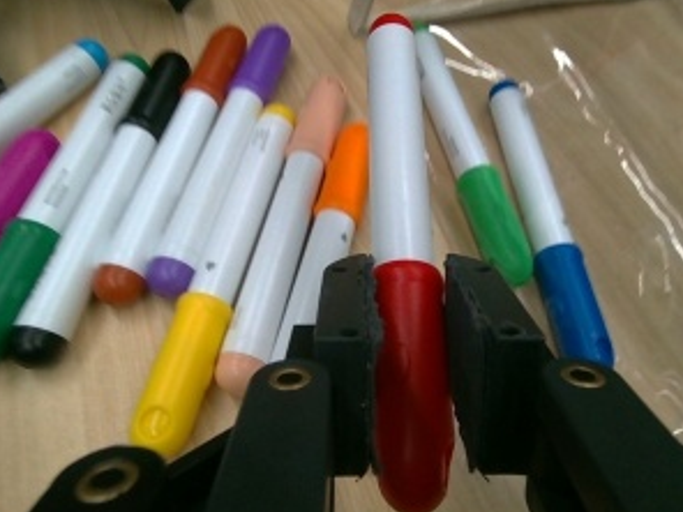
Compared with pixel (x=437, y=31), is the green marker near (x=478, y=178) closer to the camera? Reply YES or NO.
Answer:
YES
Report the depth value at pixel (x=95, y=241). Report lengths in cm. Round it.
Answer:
The range from the camera to pixel (x=95, y=241) is 17 cm.
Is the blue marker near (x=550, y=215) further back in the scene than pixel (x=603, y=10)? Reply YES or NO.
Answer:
NO
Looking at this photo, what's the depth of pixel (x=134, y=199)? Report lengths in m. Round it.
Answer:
Seen from the camera, pixel (x=134, y=199) lies at a depth of 0.18 m.
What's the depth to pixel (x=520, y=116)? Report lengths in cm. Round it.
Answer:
Measured from the camera, pixel (x=520, y=116) is 21 cm away.
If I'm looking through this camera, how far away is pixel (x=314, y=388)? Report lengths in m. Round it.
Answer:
The z-distance from the camera to pixel (x=314, y=388) is 0.07 m.
